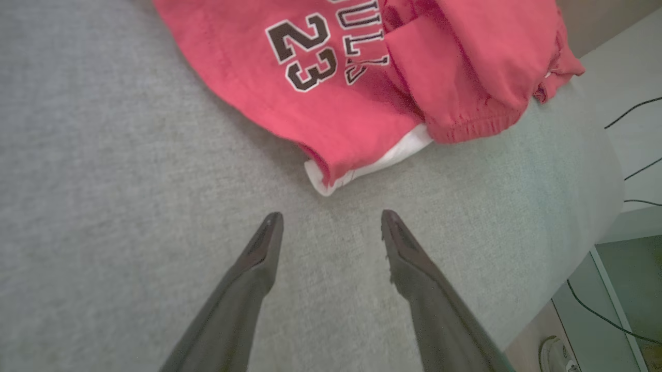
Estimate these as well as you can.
| depth separation pixel (245, 275) to pixel (152, 210) | 2.7 cm |
| depth separation pixel (130, 314) to pixel (525, 21) | 3.5 cm |
| depth separation pixel (368, 83) to pixel (522, 208) | 8.5 cm |
| measured distance pixel (152, 210) to pixel (525, 21) | 20.0 cm |
| viewer distance to pixel (175, 165) | 10.8 cm |
